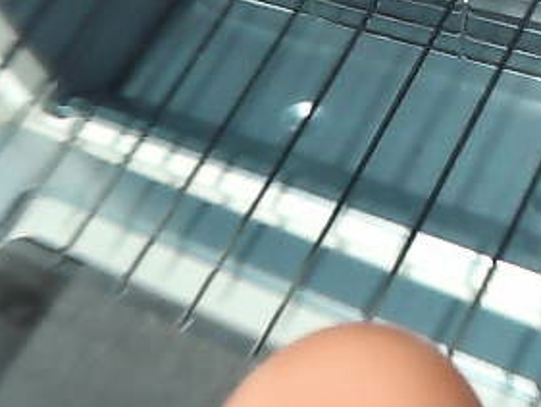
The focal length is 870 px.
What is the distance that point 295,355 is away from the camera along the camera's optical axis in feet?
0.361

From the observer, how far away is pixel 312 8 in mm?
356

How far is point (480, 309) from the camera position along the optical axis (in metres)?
0.250

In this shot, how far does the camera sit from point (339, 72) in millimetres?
341

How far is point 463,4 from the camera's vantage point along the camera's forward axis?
32.6cm

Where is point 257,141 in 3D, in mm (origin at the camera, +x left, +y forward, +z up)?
(5, 333, 23)

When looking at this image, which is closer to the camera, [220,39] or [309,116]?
[309,116]

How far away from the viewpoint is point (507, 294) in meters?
0.239

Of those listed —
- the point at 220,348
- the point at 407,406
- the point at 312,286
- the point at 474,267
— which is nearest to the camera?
the point at 407,406

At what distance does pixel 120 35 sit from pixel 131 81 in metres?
0.018

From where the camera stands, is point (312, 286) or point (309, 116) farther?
point (309, 116)

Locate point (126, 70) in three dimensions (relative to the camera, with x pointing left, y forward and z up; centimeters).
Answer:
(5.7, 35.8, 5.3)

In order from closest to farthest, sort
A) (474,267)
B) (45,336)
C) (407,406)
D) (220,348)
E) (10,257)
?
(407,406) → (474,267) → (220,348) → (45,336) → (10,257)

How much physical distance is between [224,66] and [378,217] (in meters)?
0.121

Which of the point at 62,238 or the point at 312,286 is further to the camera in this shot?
the point at 62,238

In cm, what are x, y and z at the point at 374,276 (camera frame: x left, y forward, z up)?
(-3.3, 27.0, -2.3)

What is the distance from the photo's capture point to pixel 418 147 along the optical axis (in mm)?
313

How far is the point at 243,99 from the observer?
344 mm

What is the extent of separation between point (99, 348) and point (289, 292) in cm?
8.7

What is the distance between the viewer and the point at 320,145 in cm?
32.5

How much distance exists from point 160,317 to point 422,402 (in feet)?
0.761

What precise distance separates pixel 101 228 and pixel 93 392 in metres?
0.062
